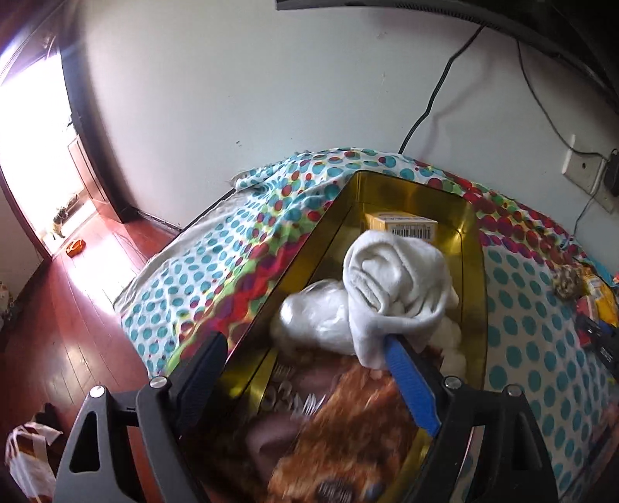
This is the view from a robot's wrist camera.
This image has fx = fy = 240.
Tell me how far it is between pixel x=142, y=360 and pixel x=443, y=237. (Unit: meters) around 0.526 m
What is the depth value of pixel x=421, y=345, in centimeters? around 11.1 cm
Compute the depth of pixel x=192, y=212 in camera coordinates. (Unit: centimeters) around 97.2 cm
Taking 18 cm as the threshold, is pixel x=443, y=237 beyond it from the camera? yep
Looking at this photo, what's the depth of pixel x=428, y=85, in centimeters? around 26.7 cm
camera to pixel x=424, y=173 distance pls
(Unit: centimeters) around 32.5 cm
